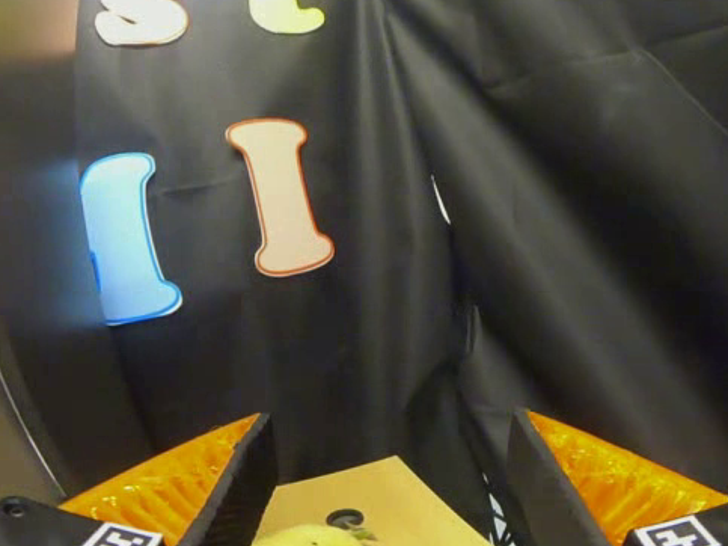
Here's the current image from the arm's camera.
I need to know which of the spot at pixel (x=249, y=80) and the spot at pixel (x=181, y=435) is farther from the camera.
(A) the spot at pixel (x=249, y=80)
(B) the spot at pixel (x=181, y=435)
A
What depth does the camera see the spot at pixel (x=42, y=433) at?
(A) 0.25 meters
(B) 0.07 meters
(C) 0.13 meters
A
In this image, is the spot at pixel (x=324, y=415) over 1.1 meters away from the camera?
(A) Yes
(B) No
B
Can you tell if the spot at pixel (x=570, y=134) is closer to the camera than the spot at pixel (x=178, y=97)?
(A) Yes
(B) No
A
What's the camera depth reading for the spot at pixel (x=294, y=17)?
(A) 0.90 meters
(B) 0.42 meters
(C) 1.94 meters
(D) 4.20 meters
A
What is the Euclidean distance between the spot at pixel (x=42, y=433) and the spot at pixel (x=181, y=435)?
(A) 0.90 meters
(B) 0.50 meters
B
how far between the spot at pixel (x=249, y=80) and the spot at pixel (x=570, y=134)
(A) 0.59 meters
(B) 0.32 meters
A
